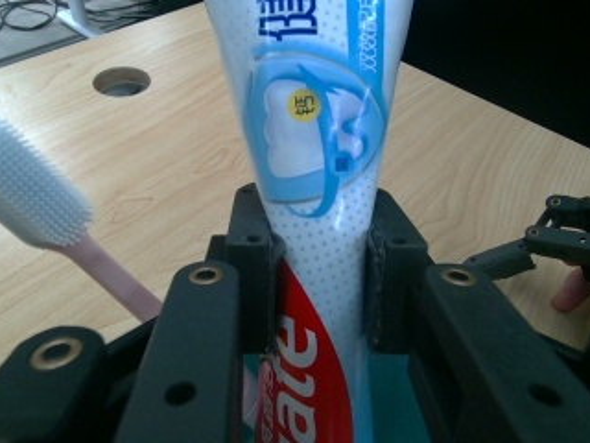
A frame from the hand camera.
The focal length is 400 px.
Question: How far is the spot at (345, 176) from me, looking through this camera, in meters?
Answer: The camera is 0.083 meters from the spot at (345, 176).

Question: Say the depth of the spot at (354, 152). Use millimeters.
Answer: It's about 82 millimeters away.

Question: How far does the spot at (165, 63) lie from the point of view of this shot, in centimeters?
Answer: Approximately 38.0 centimeters.

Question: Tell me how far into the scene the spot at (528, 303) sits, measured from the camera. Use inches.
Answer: That's 10.2 inches.

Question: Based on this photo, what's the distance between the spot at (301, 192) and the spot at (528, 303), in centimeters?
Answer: Looks like 23.6 centimeters.

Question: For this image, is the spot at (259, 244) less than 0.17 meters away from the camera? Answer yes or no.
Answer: Yes.

